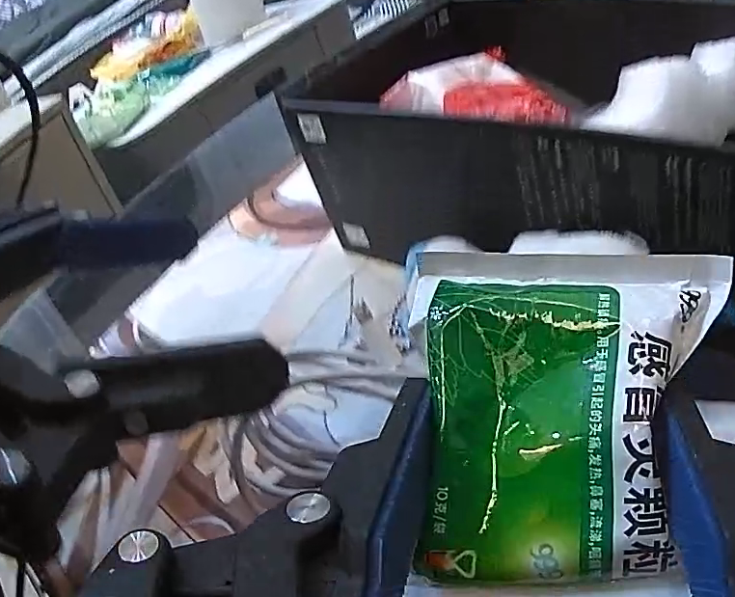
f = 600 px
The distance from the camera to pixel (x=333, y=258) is 27 centimeters.
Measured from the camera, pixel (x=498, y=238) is 19 centimeters away.
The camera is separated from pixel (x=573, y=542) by 10 centimeters.
